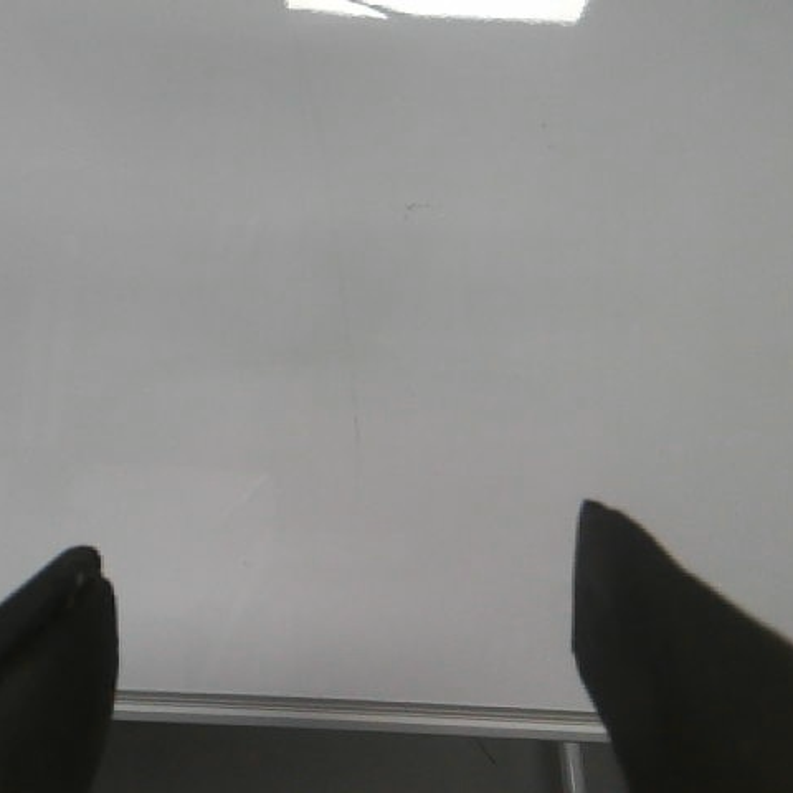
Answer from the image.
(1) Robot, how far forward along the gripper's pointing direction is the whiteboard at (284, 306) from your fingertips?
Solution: 0.219 m
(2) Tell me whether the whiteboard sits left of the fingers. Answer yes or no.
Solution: Yes
